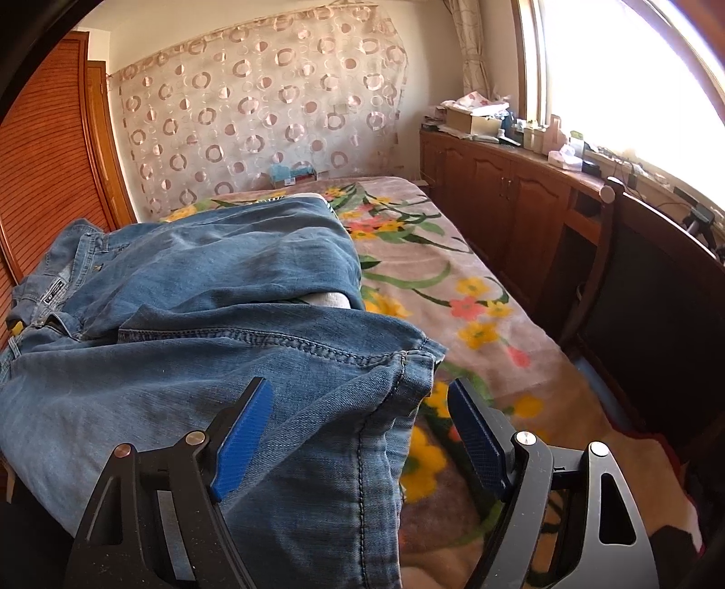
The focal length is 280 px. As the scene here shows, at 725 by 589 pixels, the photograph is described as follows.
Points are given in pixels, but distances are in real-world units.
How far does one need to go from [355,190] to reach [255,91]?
1.174m

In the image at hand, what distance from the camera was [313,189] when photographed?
1277 mm

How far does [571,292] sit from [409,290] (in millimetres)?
858

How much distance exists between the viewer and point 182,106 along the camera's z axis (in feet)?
4.300

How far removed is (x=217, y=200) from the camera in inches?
48.20

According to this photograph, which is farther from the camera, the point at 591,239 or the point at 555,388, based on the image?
the point at 591,239

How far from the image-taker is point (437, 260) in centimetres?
72.4

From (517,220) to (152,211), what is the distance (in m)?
2.491

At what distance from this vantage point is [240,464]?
73 millimetres

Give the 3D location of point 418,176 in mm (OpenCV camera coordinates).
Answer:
(445, -1040, 1946)

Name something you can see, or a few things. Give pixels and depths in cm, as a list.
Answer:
- bed (476, 308): 58.1 cm

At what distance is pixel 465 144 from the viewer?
1.278 m

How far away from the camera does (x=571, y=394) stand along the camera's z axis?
40.6 centimetres

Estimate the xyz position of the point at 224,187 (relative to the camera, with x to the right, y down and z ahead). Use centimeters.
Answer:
(-99.7, -93.0, 178.2)

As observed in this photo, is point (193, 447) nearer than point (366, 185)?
Yes

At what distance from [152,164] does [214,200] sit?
1053 mm

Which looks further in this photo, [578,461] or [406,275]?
[406,275]

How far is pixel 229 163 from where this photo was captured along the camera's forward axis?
1681mm
